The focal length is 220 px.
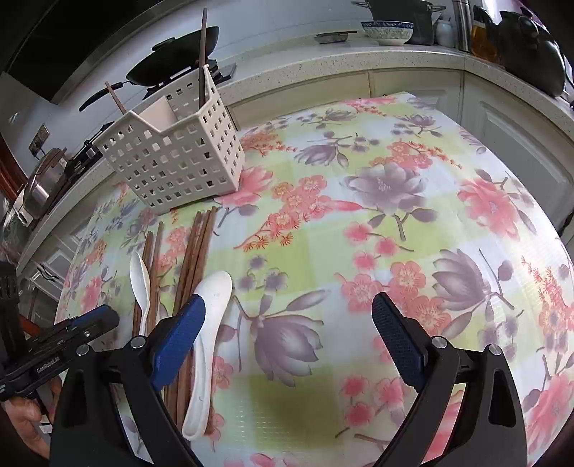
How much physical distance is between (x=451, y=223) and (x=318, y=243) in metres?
0.122

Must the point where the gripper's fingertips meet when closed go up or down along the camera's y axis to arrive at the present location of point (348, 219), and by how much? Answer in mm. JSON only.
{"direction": "up", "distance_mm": 52}

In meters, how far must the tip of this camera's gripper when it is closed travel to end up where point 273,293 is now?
0.039

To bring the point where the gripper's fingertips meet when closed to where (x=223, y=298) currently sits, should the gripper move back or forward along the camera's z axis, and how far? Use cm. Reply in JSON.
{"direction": "forward", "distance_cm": 3.3}

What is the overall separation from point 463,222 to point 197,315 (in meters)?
0.214

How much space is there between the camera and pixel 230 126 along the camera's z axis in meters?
0.249

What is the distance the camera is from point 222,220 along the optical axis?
0.765ft

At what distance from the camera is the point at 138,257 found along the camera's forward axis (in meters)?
0.192

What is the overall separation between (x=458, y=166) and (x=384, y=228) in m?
0.139

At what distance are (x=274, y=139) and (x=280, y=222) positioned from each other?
172 mm

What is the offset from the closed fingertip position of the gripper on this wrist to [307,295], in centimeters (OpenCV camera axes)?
(1.3, 0.6, 2.8)

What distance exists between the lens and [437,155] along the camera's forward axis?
0.681 ft

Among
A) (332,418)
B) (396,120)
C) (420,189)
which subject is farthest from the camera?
(396,120)

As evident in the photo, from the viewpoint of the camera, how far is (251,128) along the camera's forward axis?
36.9 centimetres

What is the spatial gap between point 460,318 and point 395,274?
6.2cm

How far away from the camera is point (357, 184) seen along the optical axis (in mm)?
211

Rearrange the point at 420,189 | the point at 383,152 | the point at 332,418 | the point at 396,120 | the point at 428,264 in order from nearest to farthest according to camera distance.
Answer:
the point at 332,418, the point at 428,264, the point at 420,189, the point at 383,152, the point at 396,120

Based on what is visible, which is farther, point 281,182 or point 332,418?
point 281,182

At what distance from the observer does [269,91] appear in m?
0.336

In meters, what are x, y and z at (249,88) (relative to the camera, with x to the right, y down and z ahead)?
(-0.067, -0.258, 0.317)

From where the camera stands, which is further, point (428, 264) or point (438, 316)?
point (428, 264)

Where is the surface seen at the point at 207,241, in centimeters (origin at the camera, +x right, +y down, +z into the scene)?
(-8.3, 0.4, 21.6)

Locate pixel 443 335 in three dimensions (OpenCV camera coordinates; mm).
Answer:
(103, 65, 110)

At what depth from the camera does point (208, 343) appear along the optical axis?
14.3 centimetres

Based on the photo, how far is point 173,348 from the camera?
0.242 ft

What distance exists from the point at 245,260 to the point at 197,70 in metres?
0.228

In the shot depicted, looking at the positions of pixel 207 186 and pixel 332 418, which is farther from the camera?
pixel 207 186
